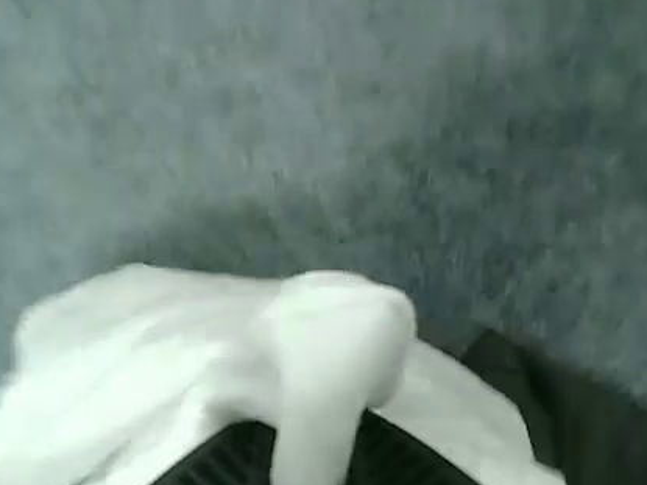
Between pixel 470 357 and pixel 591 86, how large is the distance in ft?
0.288

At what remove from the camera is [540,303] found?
209mm

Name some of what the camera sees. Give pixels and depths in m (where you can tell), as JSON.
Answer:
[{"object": "dark shirt", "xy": [605, 465], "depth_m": 0.196}, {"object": "white shirt", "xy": [153, 340]}]

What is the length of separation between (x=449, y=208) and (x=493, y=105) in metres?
0.033

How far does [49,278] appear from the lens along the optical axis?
9.90 inches

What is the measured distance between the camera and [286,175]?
231 mm

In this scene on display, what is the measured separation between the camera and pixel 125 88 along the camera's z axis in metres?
0.247

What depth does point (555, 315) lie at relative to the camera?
20.8 centimetres

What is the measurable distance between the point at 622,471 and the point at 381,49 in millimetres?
146

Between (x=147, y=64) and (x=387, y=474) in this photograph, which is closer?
(x=387, y=474)

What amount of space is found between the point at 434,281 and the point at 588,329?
0.157 feet

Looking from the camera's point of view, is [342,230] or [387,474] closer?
[387,474]

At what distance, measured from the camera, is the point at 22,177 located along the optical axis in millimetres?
256

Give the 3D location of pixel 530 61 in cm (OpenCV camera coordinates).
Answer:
(6.2, -5.4, 21.3)

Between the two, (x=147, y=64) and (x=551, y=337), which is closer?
(x=551, y=337)

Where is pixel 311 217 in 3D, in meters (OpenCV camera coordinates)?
(-0.004, -0.008, 0.228)

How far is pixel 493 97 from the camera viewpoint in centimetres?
21.6

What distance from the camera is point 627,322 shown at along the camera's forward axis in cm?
20.3
